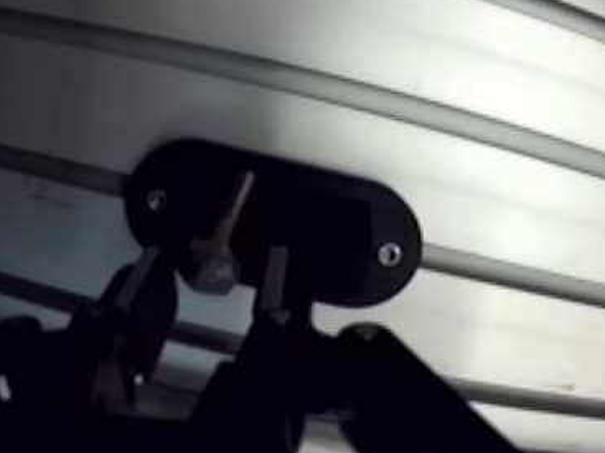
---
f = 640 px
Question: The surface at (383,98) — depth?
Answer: 21.9 centimeters

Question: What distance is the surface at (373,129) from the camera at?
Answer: 21.7 centimeters

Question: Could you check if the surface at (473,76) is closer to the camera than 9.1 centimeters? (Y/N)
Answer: N

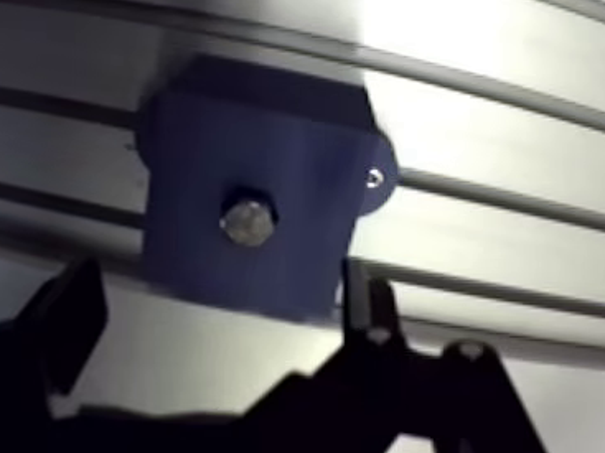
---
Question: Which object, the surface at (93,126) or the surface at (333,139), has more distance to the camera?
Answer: The surface at (93,126)

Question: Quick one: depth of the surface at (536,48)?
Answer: 25.8 centimeters

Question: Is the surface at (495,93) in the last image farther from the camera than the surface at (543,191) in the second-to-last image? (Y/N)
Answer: Y

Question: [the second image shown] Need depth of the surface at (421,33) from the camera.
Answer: 25.8 centimeters

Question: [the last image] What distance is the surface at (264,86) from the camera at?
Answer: 23.2 centimeters

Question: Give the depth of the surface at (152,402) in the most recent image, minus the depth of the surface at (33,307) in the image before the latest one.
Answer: 10.6 centimeters

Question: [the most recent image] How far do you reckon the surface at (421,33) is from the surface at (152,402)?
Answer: 23.9 centimeters

